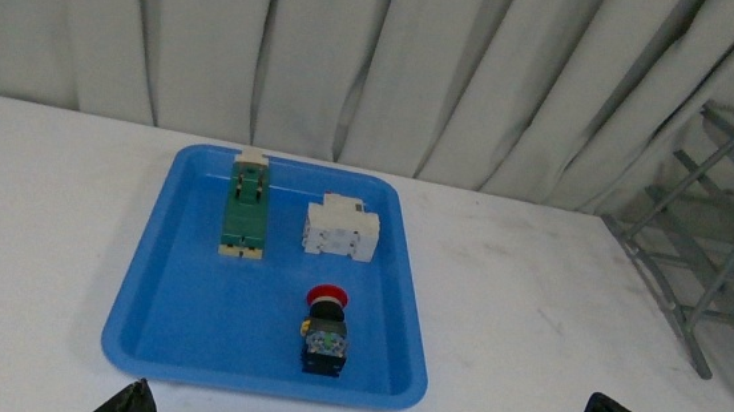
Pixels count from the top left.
<question>sideways move needed to align with the blue tray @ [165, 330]?</question>
<answer>Left 5 inches.</answer>
<question>How deep is the blue tray relative to the fingertips, in the gripper's pointing direction?</question>
<answer>Around 11 inches.</answer>
<question>What is the separation between the fingertips and the button?</question>
<answer>Around 14 inches.</answer>
